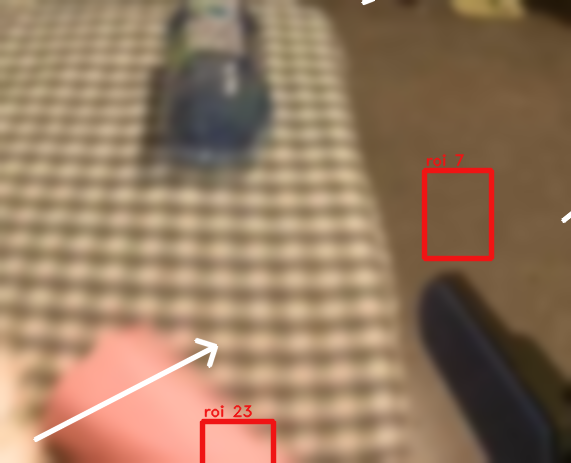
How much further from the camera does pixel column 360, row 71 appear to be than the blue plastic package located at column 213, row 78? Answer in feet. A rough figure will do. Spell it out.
Three feet

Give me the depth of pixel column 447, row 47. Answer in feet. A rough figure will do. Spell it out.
Four feet

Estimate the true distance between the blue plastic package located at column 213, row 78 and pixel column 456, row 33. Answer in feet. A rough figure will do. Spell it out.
Four feet

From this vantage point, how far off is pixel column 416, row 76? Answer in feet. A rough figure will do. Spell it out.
Four feet

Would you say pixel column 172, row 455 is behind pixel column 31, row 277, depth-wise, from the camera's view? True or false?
False

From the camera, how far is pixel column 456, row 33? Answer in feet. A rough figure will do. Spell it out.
Four feet

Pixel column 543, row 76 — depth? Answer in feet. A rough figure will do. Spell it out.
Four feet

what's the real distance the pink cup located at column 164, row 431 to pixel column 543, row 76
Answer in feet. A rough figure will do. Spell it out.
Five feet

